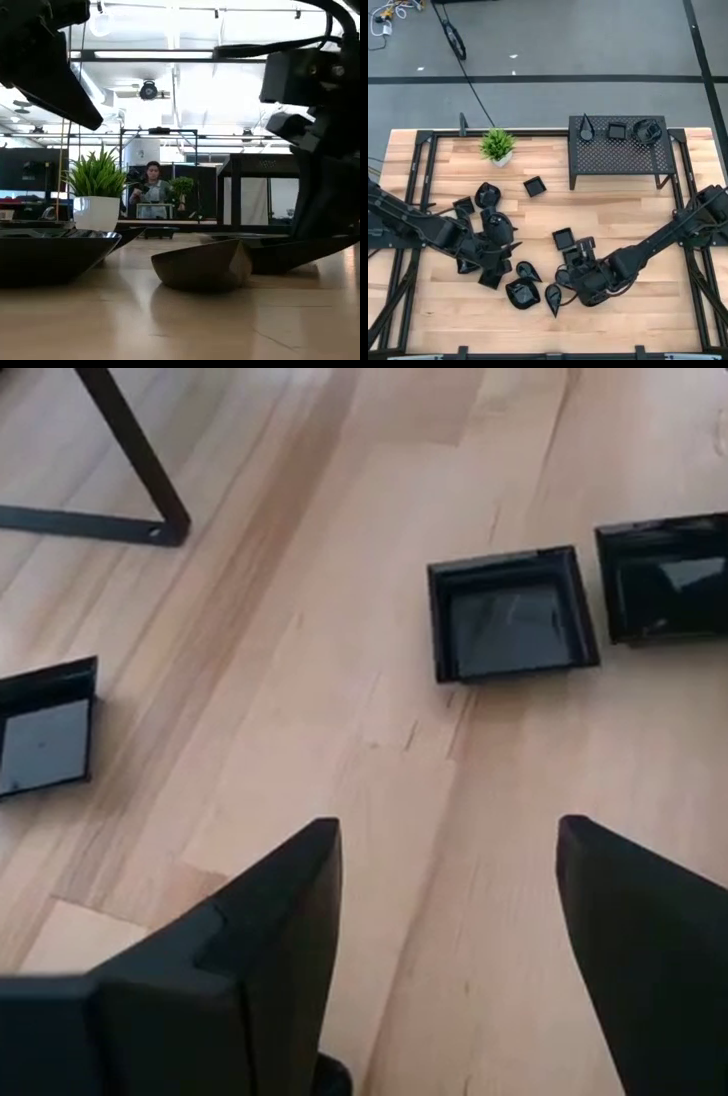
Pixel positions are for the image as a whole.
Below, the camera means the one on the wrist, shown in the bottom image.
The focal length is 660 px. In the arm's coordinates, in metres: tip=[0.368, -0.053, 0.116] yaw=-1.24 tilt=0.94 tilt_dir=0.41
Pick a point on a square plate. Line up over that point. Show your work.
Square plate: pixel (684, 571)
Going straight down, the gripper lands at: (474, 1006)
Error right in the image ≈ 0.097 m
Error up in the image ≈ 0.160 m
Image right, in the arm's axes = (cos(yaw), sin(yaw)) = (cos(-1.24), sin(-1.24)) = (0.325, -0.946)
Image up, in the arm's axes = (-sin(yaw), cos(yaw)) = (0.946, 0.325)
Move = error right × image right + error up × image up = 0.097 × (0.325, -0.946) + 0.160 × (0.946, 0.325) = (0.183, -0.040) m
Target = tip + move = (0.368, -0.053) + (0.183, -0.040) = (0.551, -0.093) m
Length of the move = √(0.183² + (-0.040)²) = 0.187 m
Already lined up (within 0.02 m)? 0.187 ≥ 0.02, so no
